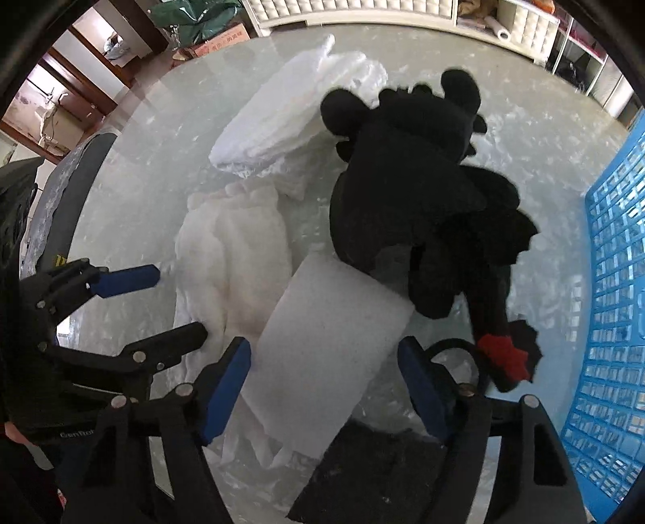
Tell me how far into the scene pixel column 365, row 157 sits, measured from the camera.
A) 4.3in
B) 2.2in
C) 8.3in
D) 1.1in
A
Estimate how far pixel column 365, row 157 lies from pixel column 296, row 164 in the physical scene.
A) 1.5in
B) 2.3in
B
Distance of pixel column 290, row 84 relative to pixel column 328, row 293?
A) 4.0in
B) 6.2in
B
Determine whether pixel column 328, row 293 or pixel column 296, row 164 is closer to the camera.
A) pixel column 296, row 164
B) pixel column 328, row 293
B
